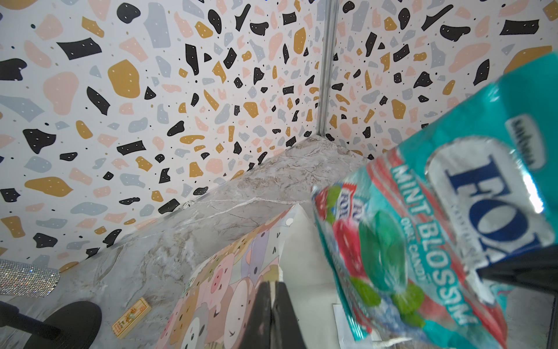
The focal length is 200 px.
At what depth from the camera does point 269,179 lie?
65.1 centimetres

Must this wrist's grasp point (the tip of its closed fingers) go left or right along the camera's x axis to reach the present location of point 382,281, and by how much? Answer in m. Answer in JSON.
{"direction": "right", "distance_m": 0.073}

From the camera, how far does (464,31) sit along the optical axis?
1.489 ft

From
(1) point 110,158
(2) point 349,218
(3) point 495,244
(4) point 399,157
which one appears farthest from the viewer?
(1) point 110,158

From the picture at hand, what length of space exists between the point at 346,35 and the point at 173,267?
0.818m

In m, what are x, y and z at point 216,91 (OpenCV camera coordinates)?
(-0.161, -0.235, 0.526)

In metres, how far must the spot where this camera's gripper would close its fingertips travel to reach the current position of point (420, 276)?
0.088

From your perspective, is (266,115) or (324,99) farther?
(324,99)

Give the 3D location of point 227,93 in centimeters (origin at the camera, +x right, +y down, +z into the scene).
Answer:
(-13.6, -24.0, 54.7)

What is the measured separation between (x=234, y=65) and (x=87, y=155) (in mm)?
392

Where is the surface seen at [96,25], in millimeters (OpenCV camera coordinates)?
(-314, -262, 341)

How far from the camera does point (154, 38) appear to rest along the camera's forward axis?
39.8 cm

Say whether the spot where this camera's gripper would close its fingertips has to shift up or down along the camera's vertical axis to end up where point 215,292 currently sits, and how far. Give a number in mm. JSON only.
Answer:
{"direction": "down", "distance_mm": 65}

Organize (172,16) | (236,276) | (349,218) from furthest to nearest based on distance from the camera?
(172,16) > (236,276) > (349,218)

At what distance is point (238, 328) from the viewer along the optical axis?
6.22 inches

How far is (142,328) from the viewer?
0.367m

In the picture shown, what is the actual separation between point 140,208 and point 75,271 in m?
0.183

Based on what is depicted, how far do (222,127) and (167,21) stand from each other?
24.8cm

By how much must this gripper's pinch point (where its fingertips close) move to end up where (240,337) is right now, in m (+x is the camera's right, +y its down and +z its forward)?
(-0.025, 0.055, 0.051)

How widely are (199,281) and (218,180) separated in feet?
1.349

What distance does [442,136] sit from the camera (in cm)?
10.4

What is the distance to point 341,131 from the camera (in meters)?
0.816

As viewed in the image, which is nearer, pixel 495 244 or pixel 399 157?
pixel 495 244

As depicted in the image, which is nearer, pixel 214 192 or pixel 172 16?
pixel 172 16

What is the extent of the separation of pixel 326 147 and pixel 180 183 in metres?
0.534

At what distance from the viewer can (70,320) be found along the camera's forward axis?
36.8cm

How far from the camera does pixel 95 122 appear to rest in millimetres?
398
